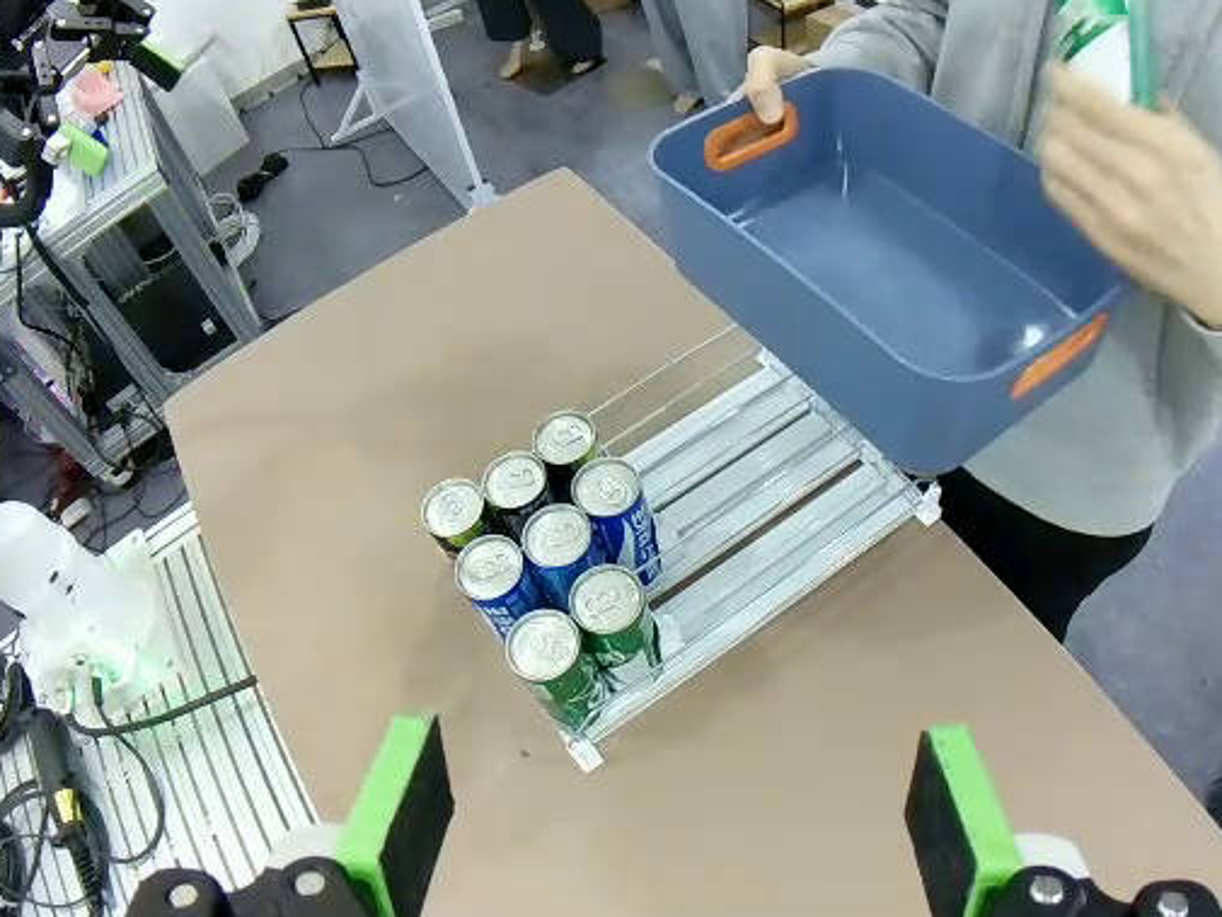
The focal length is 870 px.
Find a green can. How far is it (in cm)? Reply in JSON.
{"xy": [608, 606], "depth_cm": 59.2}
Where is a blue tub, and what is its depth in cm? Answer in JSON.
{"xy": [884, 243], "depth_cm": 59.7}
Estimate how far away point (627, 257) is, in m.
0.961
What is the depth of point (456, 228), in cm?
102.9
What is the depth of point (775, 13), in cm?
226.7
